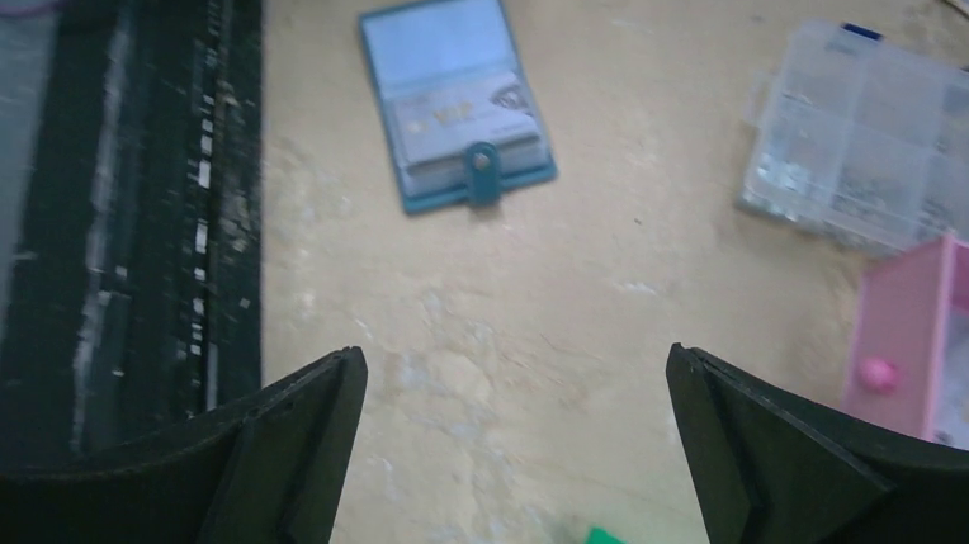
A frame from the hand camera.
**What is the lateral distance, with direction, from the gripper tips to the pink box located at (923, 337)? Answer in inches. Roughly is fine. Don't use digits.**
eight inches right

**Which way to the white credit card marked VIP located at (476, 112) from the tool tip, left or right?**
left

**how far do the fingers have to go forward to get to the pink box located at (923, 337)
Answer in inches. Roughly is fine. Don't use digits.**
three inches

